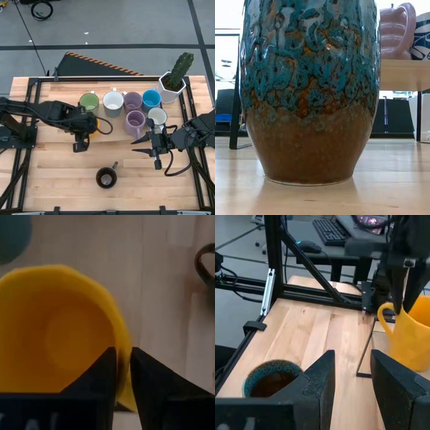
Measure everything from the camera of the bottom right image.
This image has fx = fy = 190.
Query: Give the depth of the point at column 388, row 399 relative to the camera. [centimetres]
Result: 7.7 cm
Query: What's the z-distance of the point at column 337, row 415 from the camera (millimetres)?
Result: 390 mm
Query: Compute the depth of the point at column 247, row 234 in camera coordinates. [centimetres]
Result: 370.0 cm
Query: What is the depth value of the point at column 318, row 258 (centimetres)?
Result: 89.1 cm
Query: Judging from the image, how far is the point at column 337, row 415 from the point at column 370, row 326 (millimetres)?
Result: 318 mm
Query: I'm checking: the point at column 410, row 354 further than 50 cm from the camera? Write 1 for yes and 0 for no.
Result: 0
